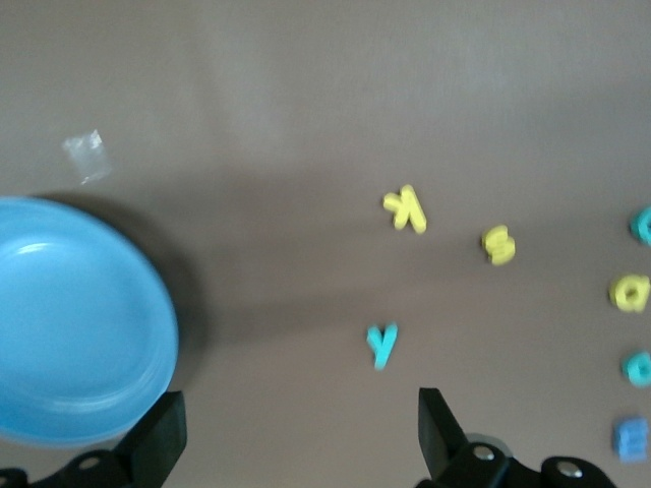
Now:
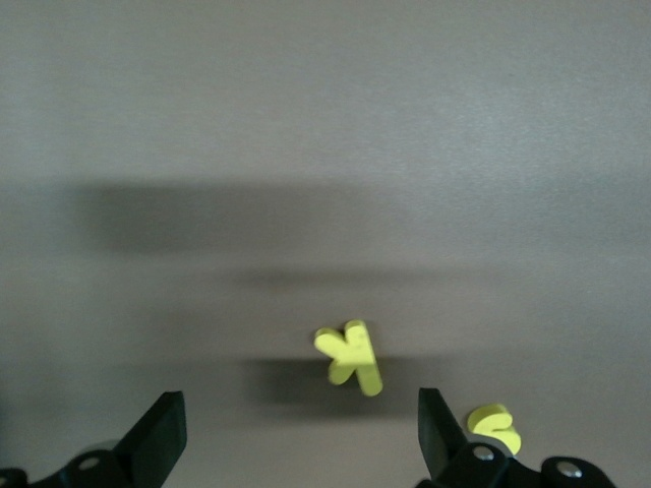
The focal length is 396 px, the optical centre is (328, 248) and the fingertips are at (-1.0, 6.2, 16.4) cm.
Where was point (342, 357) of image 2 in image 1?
[400, 211]
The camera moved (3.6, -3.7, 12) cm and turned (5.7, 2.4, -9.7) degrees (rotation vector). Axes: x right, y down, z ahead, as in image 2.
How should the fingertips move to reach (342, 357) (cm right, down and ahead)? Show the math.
Same point in image 1: (400, 211)
Lens distortion: small
With the camera's turn undone = (400, 211) rotated by (-5.7, -2.4, 9.7) degrees = (385, 262)
Parallax in y = 262 − 357 = -95 px
Pixels from centre = 262 − 248 = 14 px
Depth = (focal length × move down − pixels from centre × move ahead) / parallax = (396 × (-3.7) − 14 × 12) / (-95) = (-1465.2 − 168) / (-95) = -1633.2 / (-95) = 17.2 cm
Right of the camera = (x − centre x) × depth / focal length = (342 − 328) × 17.2 / 396 = 0.6 cm
Down from the camera = (y − centre y) × depth / focal length = (357 − 248) × 17.2 / 396 = 4.7 cm
Offset = (right, down, depth) − fingertips = (0.6, 4.7, 17.2) − (-1.0, 6.2, 16.4) = (1.6, -1.5, 0.8) cm
Would closing now pinch that exact spot? maybe
